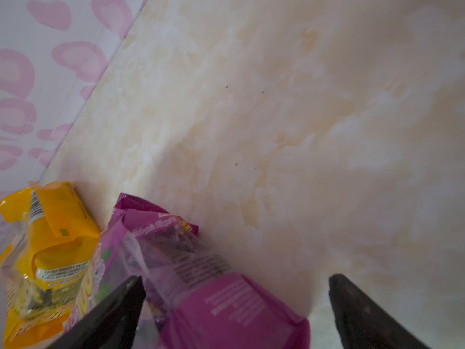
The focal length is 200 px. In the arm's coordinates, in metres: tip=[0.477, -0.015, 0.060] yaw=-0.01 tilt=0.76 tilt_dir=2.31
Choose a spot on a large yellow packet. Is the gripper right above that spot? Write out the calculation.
Large yellow packet: at (51, 262)
Spot straight below the gripper: (270, 257)
Error right in the picture ≈ -0.224 m
Error up in the picture ≈ -0.027 m
Picture right, in the arm's axes = (cos(yaw), sin(yaw)) = (cos(-0.01), sin(-0.01)) = (1.000, -0.010)
Picture up, in the arm's axes = (-sin(yaw), cos(yaw)) = (0.010, 1.000)
Move = error right × picture right + error up × picture up = -0.224 × (1.000, -0.010) + (-0.027) × (0.010, 1.000) = (-0.224, -0.025) m
Target = tip + move = (0.477, -0.015) + (-0.224, -0.025) = (0.253, -0.040) m
Distance to move = √((-0.224)² + (-0.025)²) = 0.225 m
Lined up (within 0.02 m)? 0.225 ≥ 0.02, so no
